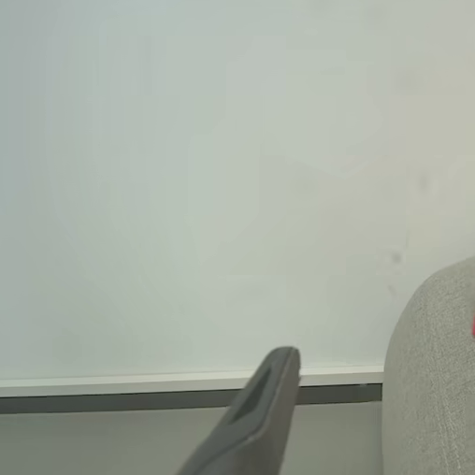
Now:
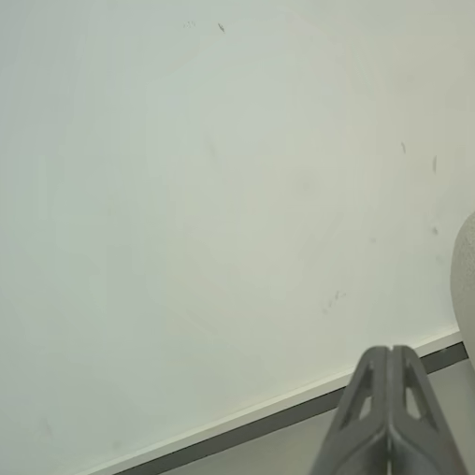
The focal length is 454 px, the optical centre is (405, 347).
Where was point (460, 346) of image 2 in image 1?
[380, 391]
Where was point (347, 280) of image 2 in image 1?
[276, 276]
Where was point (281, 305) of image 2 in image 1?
[186, 277]
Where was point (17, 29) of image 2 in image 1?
out of view
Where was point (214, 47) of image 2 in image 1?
out of view
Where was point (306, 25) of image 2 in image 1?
out of view
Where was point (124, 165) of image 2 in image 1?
[19, 34]
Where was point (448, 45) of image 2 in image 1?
out of view
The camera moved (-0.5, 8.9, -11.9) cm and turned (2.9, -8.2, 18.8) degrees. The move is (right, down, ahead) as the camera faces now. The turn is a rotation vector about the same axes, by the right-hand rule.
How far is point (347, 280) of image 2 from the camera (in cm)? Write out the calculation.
Same point in image 1: (276, 276)
Lens distortion: small
With the camera's turn undone = (276, 276) rotated by (-2.9, 8.2, -18.8) degrees = (332, 334)
Disparity in y = 334 - 280 = 54 px
Pixels from centre = 334 - 347 = -13 px
Depth = (focal length * move down - pixels from centre * move ahead) / disparity = (454 * 8.9 - (-13) * (-11.9)) / 54 = (4040.6 - 154.7) / 54 = 3885.9 / 54 = 72.0 cm
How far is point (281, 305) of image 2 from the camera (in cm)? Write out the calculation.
Same point in image 1: (186, 277)
Lens distortion: small
With the camera's turn undone = (186, 277) rotated by (-2.9, 8.2, -18.8) degrees = (254, 363)
Disparity in y = 363 - 305 = 58 px
Pixels from centre = 363 - 347 = 16 px
Depth = (focal length * move down - pixels from centre * move ahead) / disparity = (454 * 8.9 - 16 * (-11.9)) / 58 = (4040.6 - (-190.4)) / 58 = 4231 / 58 = 72.9 cm
